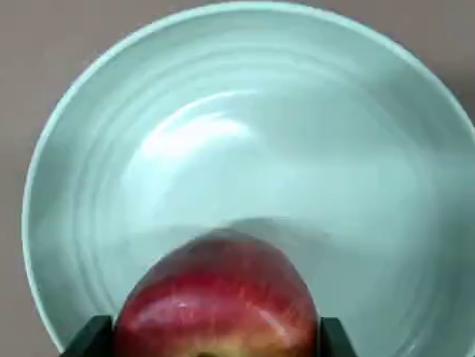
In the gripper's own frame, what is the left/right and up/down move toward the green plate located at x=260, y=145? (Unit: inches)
Right by 0.6 inches, up by 2.7 inches
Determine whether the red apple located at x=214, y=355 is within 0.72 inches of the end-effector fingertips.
No
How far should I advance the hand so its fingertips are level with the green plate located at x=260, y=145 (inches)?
About 1.5 inches
